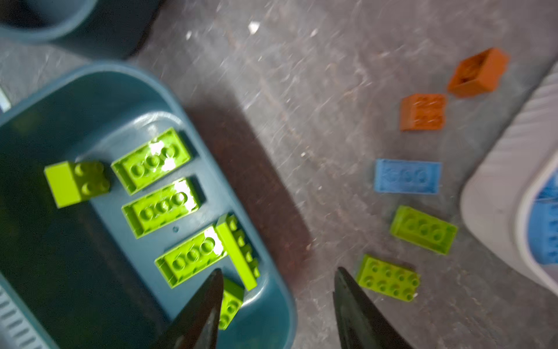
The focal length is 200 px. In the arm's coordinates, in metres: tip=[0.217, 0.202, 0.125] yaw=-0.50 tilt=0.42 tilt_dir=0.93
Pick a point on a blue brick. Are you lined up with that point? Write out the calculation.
Blue brick: at (405, 177)
Going straight down, the gripper lands at: (266, 214)
Error right in the image ~ 0.146 m
Error up in the image ~ 0.037 m
Image right, in the arm's axes = (cos(yaw), sin(yaw)) = (cos(-0.50), sin(-0.50)) = (0.878, -0.479)
Image up, in the arm's axes = (-sin(yaw), cos(yaw)) = (0.479, 0.878)
Move = error right * image right + error up * image up = 0.146 * (0.878, -0.479) + 0.037 * (0.479, 0.878) = (0.146, -0.037) m
New position = tip + move = (0.217, 0.202) + (0.146, -0.037) = (0.363, 0.165) m
Distance to move = sqrt(0.146**2 + (-0.037)**2) = 0.151 m
Lined up (within 0.02 m)? 0.151 >= 0.02, so no
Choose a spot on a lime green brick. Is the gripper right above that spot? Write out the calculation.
Lime green brick: at (415, 227)
Going straight down, the gripper lands at: (266, 214)
Error right in the image ~ 0.159 m
Error up in the image ~ -0.013 m
Image right, in the arm's axes = (cos(yaw), sin(yaw)) = (cos(-0.50), sin(-0.50)) = (0.878, -0.479)
Image up, in the arm's axes = (-sin(yaw), cos(yaw)) = (0.479, 0.878)
Move = error right * image right + error up * image up = 0.159 * (0.878, -0.479) + (-0.013) * (0.479, 0.878) = (0.133, -0.088) m
New position = tip + move = (0.217, 0.202) + (0.133, -0.088) = (0.350, 0.114) m
Distance to move = sqrt(0.133**2 + (-0.088)**2) = 0.159 m
Lined up (within 0.02 m)? 0.159 >= 0.02, so no
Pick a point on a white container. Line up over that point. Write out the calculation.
White container: at (504, 185)
Going straight down, the gripper lands at: (266, 214)
Error right in the image ~ 0.213 m
Error up in the image ~ 0.032 m
Image right, in the arm's axes = (cos(yaw), sin(yaw)) = (cos(-0.50), sin(-0.50)) = (0.878, -0.479)
Image up, in the arm's axes = (-sin(yaw), cos(yaw)) = (0.479, 0.878)
Move = error right * image right + error up * image up = 0.213 * (0.878, -0.479) + 0.032 * (0.479, 0.878) = (0.202, -0.074) m
New position = tip + move = (0.217, 0.202) + (0.202, -0.074) = (0.419, 0.128) m
Distance to move = sqrt(0.202**2 + (-0.074)**2) = 0.215 m
Lined up before moving (within 0.02 m)? 0.215 >= 0.02, so no
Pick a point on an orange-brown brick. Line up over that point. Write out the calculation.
Orange-brown brick: at (479, 71)
Going straight down, the gripper lands at: (266, 214)
Error right in the image ~ 0.198 m
Error up in the image ~ 0.131 m
Image right, in the arm's axes = (cos(yaw), sin(yaw)) = (cos(-0.50), sin(-0.50)) = (0.878, -0.479)
Image up, in the arm's axes = (-sin(yaw), cos(yaw)) = (0.479, 0.878)
Move = error right * image right + error up * image up = 0.198 * (0.878, -0.479) + 0.131 * (0.479, 0.878) = (0.237, 0.020) m
New position = tip + move = (0.217, 0.202) + (0.237, 0.020) = (0.454, 0.222) m
Distance to move = sqrt(0.237**2 + 0.020**2) = 0.238 m
Lined up before moving (within 0.02 m)? 0.238 >= 0.02, so no
